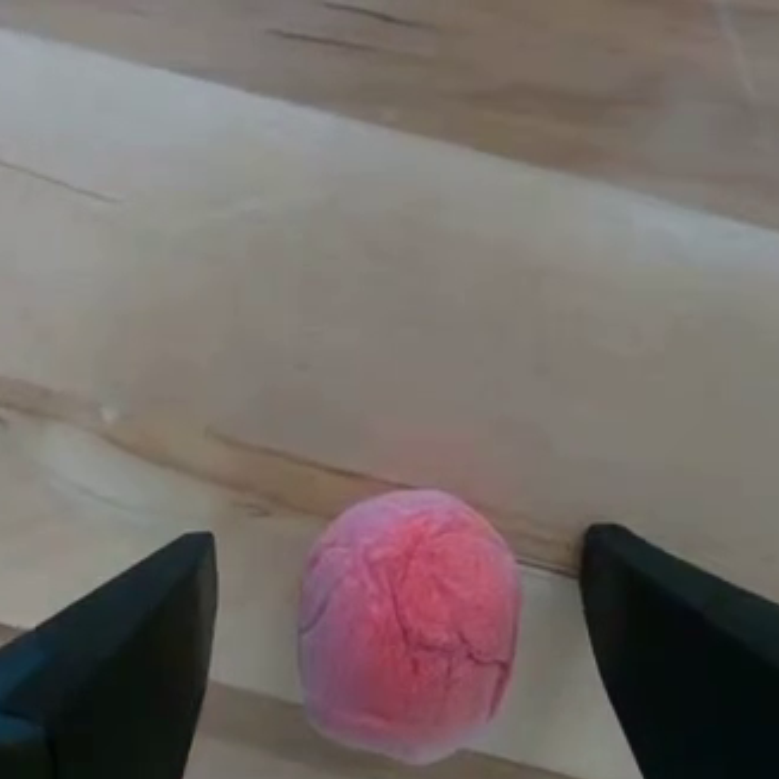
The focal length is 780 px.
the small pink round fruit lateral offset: Left by 0.1 inches
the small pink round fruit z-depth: 3.5 inches
